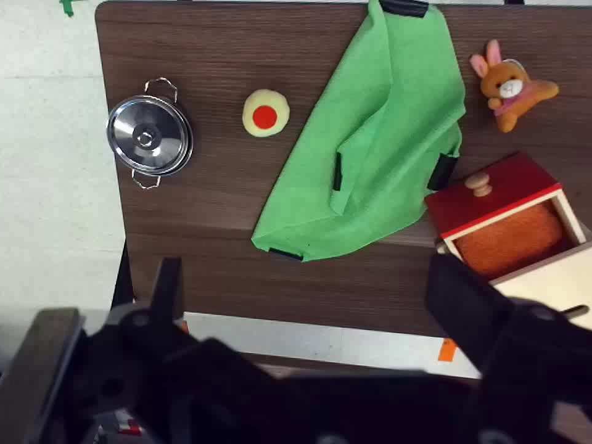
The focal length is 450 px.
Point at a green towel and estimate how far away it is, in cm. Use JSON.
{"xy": [391, 142], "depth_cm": 52.5}
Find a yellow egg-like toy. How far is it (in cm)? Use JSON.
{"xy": [266, 113], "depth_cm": 51.9}
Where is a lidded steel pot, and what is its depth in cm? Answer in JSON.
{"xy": [150, 134], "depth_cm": 54.2}
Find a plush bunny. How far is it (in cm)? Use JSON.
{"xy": [509, 86], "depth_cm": 44.4}
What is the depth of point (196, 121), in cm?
55.9
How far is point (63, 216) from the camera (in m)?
1.622
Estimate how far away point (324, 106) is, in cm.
51.9
